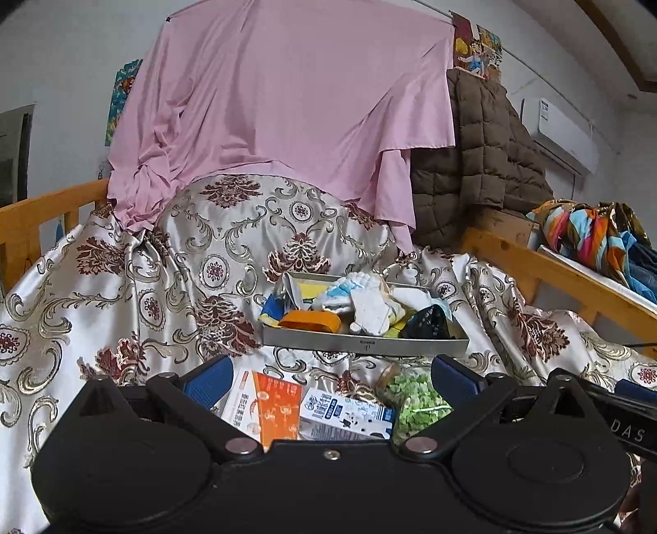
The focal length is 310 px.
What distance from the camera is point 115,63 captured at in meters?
0.774

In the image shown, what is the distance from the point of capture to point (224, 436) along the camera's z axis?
0.063 metres

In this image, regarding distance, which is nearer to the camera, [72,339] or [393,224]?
[72,339]

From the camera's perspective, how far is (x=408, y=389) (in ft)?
1.181

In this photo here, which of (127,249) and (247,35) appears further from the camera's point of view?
(247,35)

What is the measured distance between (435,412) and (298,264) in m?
0.483

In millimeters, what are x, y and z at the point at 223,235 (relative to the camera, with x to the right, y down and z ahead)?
(-244, -105, 653)

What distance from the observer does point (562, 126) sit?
1.276 m

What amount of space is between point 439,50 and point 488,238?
0.903m

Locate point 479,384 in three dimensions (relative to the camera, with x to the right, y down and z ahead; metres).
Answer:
(0.051, 0.035, 0.094)

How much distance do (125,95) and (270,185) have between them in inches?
31.91

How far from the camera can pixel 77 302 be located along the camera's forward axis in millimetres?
298

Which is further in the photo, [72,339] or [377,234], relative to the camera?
[377,234]

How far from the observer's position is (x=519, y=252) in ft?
2.273

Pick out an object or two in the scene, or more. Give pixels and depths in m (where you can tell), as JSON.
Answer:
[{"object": "orange roll", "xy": [314, 321], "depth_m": 0.483}, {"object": "patterned satin bedspread", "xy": [136, 283]}, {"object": "white sock", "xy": [369, 308], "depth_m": 0.502}, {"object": "grey metal tray", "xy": [366, 344], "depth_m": 0.480}]

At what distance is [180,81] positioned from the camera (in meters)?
0.877

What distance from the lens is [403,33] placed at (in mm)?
1012

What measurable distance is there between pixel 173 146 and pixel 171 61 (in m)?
0.381
